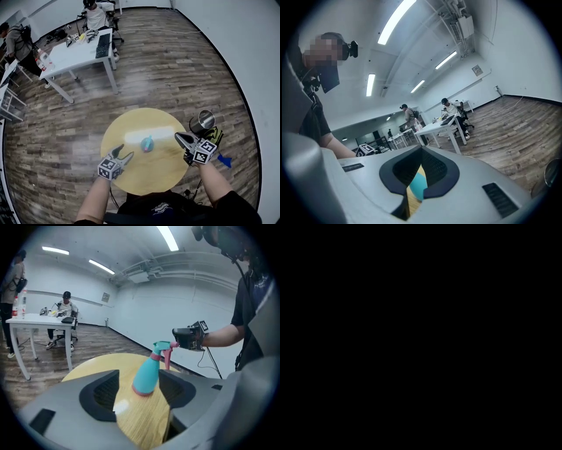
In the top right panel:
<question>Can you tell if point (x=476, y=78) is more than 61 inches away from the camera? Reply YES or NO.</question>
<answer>YES</answer>
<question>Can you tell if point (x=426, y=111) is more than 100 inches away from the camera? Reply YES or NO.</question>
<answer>YES</answer>
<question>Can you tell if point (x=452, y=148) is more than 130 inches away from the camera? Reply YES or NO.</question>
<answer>NO</answer>
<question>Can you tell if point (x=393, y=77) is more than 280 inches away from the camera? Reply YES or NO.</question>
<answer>NO</answer>
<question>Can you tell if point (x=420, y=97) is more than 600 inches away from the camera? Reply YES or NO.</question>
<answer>NO</answer>
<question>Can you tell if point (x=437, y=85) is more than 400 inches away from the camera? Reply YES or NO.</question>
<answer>NO</answer>
